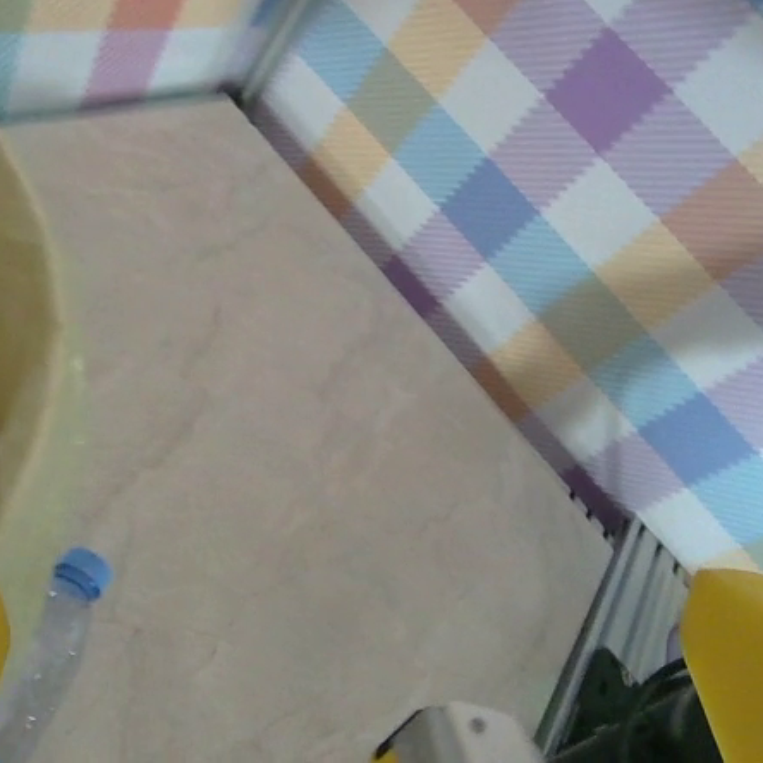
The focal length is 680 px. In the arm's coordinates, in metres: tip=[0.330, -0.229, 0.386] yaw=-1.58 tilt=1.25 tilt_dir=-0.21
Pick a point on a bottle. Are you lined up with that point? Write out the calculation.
Bottle: pixel (24, 710)
Spot straight below the gripper: below the image
Offset right in the image ~ 0.019 m
Offset up in the image ~ 0.069 m
Image right, in the arm's axes = (cos(yaw), sin(yaw)) = (cos(-1.58), sin(-1.58)) = (-0.009, -1.000)
Image up, in the arm's axes = (-sin(yaw), cos(yaw)) = (1.000, -0.009)
Move = offset right * image right + offset up * image up = 0.019 * (-0.009, -1.000) + 0.069 * (1.000, -0.009) = (0.069, -0.020) m
Goal = tip + move = (0.330, -0.229) + (0.069, -0.020) = (0.399, -0.249) m
Distance to move = sqrt(0.069**2 + (-0.020)**2) = 0.072 m
Lined up (within 0.02 m)? 0.072 >= 0.02, so no
